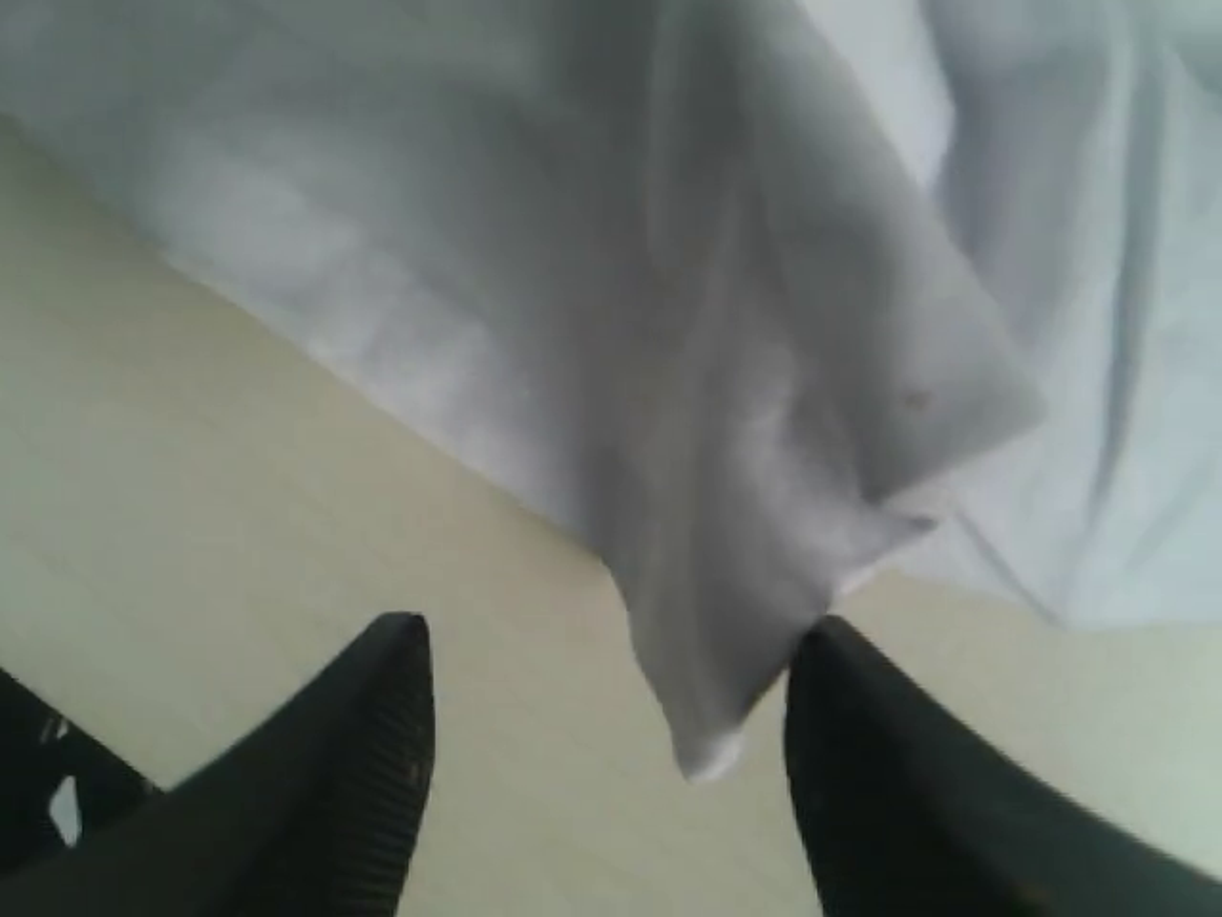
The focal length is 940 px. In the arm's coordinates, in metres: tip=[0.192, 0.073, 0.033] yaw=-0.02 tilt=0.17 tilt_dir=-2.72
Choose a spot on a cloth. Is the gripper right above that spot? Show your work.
Cloth: pixel (774, 287)
Where the gripper would land: (638, 514)
Error right in the image ≈ 0.019 m
Error up in the image ≈ 0.039 m
Image right, in the arm's axes = (cos(yaw), sin(yaw)) = (cos(-0.02), sin(-0.02)) = (1.000, -0.020)
Image up, in the arm's axes = (-sin(yaw), cos(yaw)) = (0.020, 1.000)
Move = error right × image right + error up × image up = 0.019 × (1.000, -0.020) + 0.039 × (0.020, 1.000) = (0.020, 0.039) m
Goal = tip + move = (0.192, 0.073) + (0.020, 0.039) = (0.212, 0.112) m
Distance to move = √(0.020² + 0.039²) = 0.044 m
Lined up (within 0.02 m)? 0.044 ≥ 0.02, so no
